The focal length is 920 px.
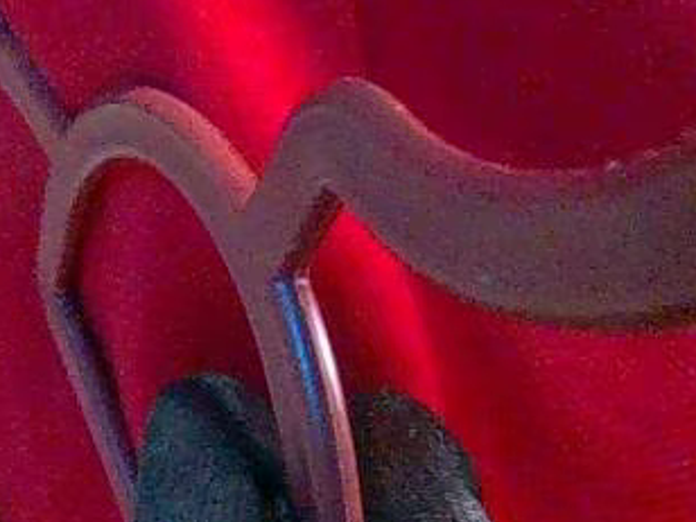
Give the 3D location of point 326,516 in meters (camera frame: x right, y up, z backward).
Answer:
(-0.002, -0.019, -0.069)

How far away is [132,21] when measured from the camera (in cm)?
9.4

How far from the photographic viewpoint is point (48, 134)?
0.107 meters

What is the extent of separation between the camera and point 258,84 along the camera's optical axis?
0.091 m

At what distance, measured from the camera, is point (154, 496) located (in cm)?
6.9

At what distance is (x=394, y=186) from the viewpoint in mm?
62

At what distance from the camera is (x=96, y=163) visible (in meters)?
0.098

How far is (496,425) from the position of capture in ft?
0.310

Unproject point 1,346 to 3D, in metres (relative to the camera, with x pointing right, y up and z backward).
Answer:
(-0.053, -0.013, -0.133)

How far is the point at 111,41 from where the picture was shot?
9.7 cm

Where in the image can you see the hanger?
[285,267]

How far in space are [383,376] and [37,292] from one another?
5.8 centimetres

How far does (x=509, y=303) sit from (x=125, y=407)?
6.5 centimetres

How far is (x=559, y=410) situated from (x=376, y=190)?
0.041m
